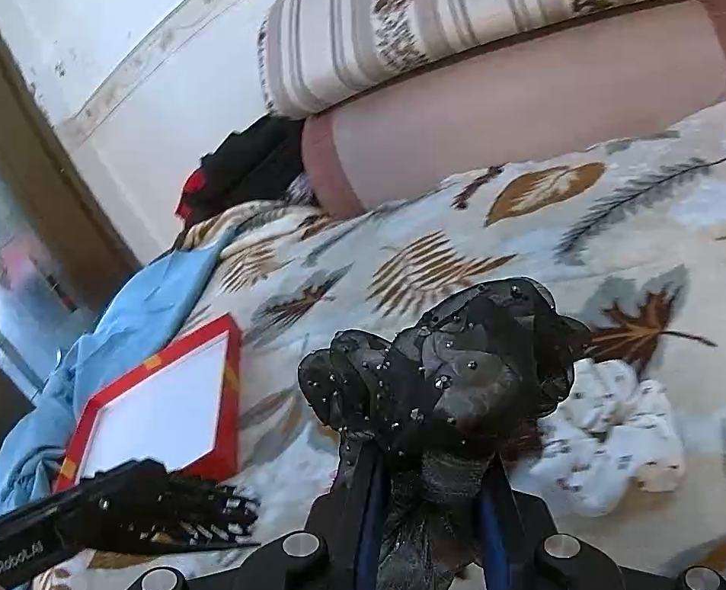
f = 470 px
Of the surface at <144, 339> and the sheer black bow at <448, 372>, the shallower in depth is the sheer black bow at <448, 372>.
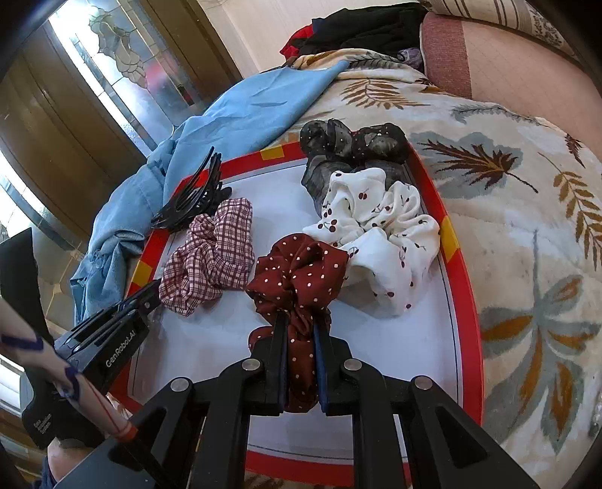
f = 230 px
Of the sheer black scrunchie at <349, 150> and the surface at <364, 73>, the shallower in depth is the sheer black scrunchie at <349, 150>.
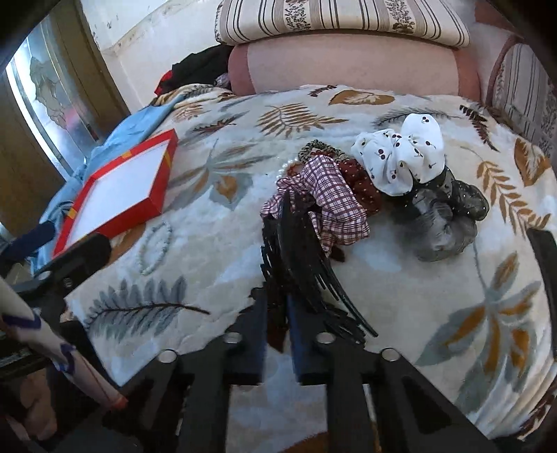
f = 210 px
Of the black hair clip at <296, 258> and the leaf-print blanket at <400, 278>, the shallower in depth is the black hair clip.
